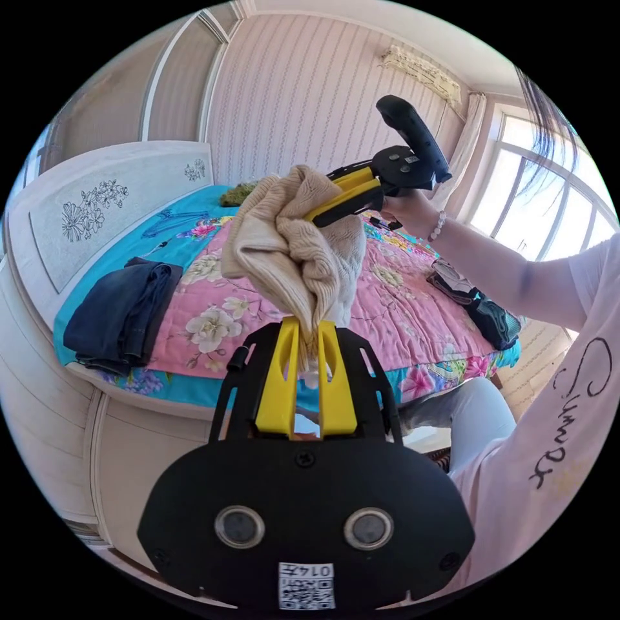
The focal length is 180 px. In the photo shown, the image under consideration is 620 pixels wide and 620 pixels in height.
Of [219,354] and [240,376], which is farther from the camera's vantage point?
[219,354]

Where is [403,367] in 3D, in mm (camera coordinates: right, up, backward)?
(296, -163, -531)

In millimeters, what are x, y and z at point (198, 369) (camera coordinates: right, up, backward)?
(-285, -132, -396)

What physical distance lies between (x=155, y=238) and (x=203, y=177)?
1.362 m

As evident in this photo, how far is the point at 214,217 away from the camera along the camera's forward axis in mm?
1048

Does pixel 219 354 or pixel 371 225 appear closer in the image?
pixel 219 354

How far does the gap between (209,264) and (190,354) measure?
41.7 centimetres

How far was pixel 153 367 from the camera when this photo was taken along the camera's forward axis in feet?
1.181

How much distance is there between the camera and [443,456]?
1.273ft

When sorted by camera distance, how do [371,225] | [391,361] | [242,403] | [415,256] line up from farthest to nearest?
1. [371,225]
2. [415,256]
3. [391,361]
4. [242,403]

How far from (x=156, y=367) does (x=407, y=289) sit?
1.059m

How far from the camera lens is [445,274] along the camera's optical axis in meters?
0.901

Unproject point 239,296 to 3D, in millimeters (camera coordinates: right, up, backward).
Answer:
(-229, 67, -553)

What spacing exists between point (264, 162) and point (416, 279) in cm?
221.3

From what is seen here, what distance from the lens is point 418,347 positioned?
1.911ft

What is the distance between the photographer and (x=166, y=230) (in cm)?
83.2

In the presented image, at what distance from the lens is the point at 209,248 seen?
748 mm

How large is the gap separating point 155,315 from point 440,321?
1.095 meters

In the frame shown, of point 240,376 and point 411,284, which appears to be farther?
point 411,284

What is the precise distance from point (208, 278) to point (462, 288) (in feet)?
4.191

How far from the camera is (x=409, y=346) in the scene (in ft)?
1.896

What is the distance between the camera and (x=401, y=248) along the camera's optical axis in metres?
1.319

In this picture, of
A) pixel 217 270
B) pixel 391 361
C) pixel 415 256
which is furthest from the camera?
pixel 415 256
